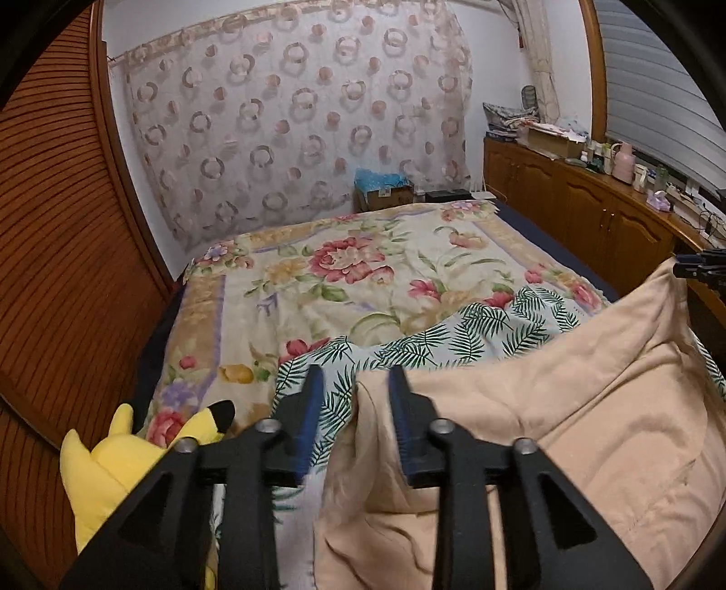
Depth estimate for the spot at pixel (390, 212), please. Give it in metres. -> That's 1.165 metres.
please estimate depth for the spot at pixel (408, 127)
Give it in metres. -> 1.492 metres, roughly.
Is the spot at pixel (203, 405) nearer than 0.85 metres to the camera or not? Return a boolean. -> True
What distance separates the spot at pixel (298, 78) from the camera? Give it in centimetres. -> The spot at pixel (298, 78) sits about 118.6 centimetres away.
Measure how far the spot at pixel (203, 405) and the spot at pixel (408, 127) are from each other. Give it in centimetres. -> The distance is about 178.5 centimetres.
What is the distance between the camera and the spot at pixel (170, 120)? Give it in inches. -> The depth is 43.9 inches.
